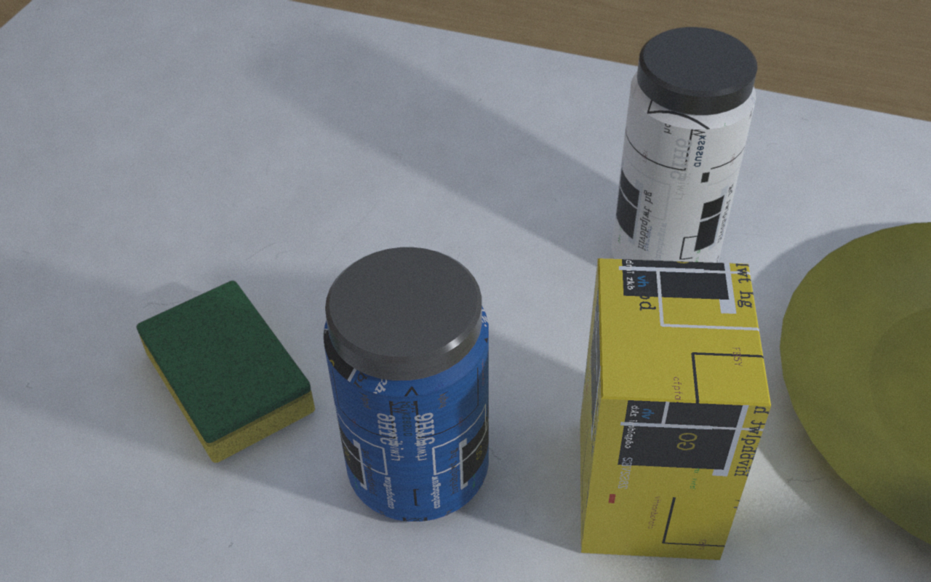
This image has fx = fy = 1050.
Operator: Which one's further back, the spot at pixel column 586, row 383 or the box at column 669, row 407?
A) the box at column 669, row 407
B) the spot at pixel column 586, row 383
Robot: B
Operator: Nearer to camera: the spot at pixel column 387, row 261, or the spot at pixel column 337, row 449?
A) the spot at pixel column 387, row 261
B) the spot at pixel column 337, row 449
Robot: A
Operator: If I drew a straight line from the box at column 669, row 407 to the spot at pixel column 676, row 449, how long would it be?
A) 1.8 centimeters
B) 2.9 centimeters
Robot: B
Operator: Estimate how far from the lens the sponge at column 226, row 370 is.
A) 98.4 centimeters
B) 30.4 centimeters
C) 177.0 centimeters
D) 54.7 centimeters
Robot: D
